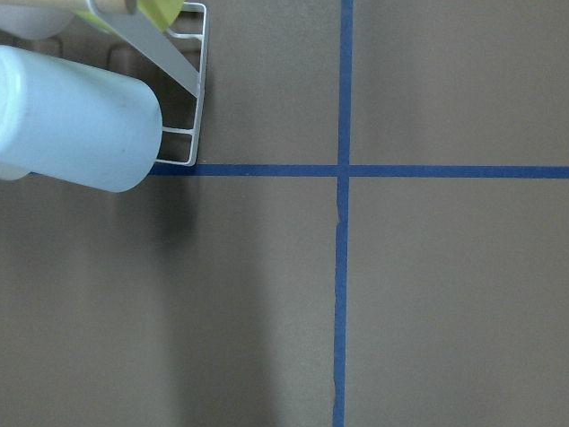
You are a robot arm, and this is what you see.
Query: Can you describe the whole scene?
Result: A flat greyish-brown surface is crossed by a vertical and a horizontal blue line. In the top left corner there is a white wire rack, a pale blue rounded object that looks like a cup, and part of something yellow-green. The rest of the surface is empty, apart from a soft shadow below the pale blue object.
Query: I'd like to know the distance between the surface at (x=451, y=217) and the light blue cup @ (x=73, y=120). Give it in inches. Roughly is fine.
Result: 11
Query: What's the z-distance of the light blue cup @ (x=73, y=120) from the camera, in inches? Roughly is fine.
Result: 8
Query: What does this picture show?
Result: It shows a plain greyish-brown surface marked with crossing blue lines, with a pale blue cup-like object and a white wire rack in the top left corner.
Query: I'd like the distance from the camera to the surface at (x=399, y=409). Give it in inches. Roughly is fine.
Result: 14
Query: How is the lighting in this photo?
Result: Rather dim, with soft shadows
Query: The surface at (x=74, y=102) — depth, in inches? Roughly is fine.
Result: 8
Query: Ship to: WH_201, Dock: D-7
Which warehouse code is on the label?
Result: The warehouse code is WH_201.
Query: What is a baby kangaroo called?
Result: A joey
